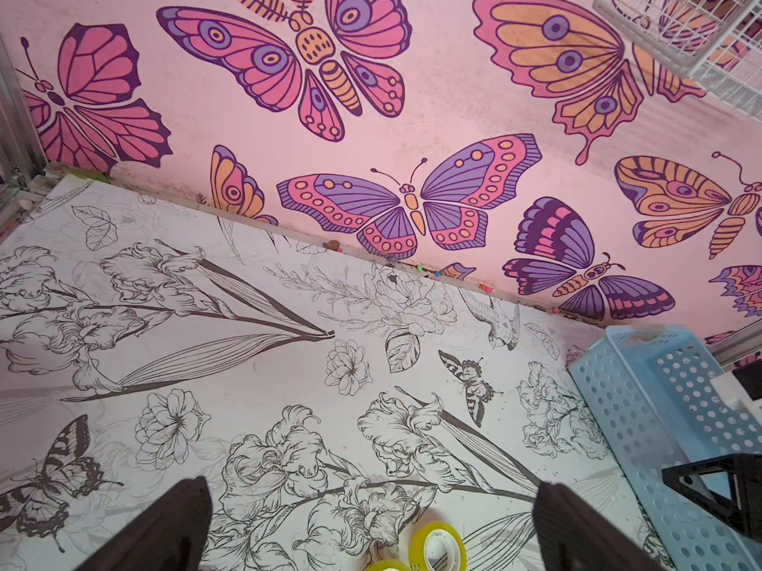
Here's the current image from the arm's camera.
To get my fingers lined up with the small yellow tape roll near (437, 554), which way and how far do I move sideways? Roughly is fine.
6 centimetres right
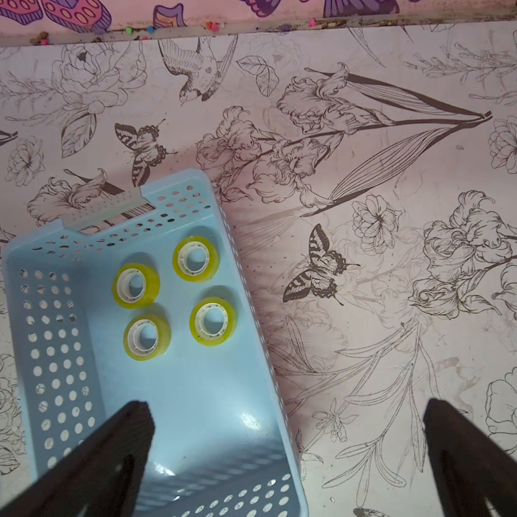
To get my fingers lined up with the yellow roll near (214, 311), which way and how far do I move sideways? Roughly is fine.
8 centimetres left
